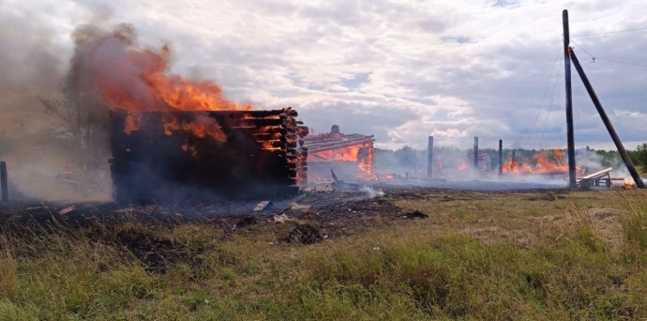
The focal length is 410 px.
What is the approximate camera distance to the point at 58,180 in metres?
24.5

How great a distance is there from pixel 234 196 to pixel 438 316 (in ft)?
40.2

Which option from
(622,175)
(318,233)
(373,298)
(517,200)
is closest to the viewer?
(373,298)

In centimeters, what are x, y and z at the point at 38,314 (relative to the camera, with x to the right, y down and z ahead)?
(-333, 180, 479)

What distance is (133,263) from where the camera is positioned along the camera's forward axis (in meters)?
6.49

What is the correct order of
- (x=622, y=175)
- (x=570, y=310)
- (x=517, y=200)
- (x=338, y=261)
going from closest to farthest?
(x=570, y=310) < (x=338, y=261) < (x=517, y=200) < (x=622, y=175)

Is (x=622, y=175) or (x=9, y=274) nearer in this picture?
(x=9, y=274)

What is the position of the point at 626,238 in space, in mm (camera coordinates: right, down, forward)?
(4492, 1159, 6062)

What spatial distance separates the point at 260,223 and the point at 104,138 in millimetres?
18580

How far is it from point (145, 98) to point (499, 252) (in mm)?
14388

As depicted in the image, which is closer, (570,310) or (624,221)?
(570,310)

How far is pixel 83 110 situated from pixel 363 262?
28.4m

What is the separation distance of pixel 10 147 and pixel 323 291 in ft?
122

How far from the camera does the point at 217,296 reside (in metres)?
5.36

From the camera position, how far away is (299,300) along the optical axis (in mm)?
4969

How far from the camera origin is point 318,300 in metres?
4.86

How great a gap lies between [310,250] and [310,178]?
22.9 m

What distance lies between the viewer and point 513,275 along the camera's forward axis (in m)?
5.20

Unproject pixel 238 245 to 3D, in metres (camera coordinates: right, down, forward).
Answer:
(-1.70, 1.70, 8.19)

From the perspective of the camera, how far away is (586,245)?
6.19 meters

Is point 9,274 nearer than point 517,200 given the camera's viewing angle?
Yes

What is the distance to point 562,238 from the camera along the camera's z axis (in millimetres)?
6582

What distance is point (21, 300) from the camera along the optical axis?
5.14 m
